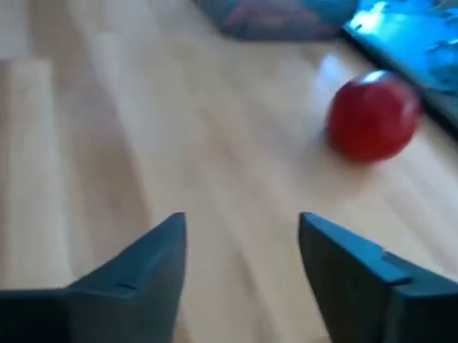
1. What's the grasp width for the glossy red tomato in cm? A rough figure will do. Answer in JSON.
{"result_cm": 6}
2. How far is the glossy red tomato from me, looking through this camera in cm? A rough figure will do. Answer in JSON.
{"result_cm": 23}
